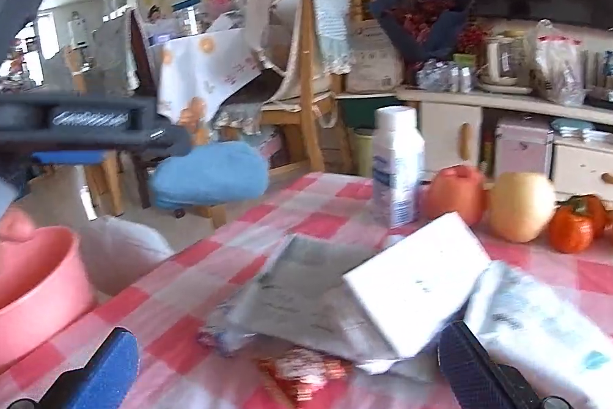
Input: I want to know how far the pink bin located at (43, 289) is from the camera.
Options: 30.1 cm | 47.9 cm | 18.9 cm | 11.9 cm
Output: 30.1 cm
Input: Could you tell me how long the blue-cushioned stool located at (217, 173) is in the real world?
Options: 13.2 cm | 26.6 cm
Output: 26.6 cm
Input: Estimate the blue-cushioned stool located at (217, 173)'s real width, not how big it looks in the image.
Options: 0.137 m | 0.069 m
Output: 0.137 m
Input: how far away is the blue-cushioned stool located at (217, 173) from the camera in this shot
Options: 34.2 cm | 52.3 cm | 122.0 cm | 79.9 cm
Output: 79.9 cm
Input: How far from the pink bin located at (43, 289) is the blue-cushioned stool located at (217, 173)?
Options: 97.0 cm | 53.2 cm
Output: 53.2 cm
